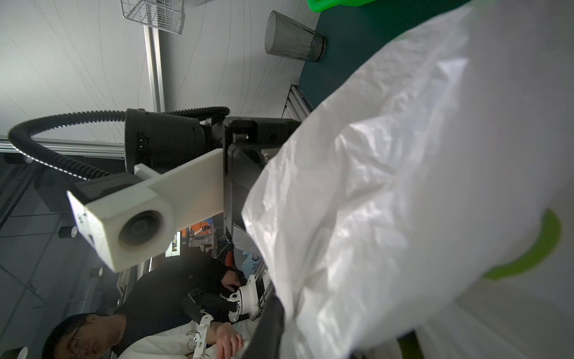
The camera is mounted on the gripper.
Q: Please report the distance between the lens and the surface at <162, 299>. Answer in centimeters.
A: About 99.4cm from the camera.
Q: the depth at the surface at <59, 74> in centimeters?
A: Close to 51.0cm.
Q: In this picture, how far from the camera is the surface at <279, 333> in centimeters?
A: Roughly 7.0cm.
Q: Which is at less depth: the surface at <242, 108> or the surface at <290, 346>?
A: That's the surface at <290, 346>.
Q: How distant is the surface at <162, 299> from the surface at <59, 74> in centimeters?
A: Around 94.4cm.
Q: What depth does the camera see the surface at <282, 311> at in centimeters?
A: I'd estimate 7.6cm.
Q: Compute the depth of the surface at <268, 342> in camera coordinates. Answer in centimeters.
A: Approximately 6.6cm.
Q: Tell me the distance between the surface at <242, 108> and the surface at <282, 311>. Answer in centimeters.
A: Just about 71.1cm.
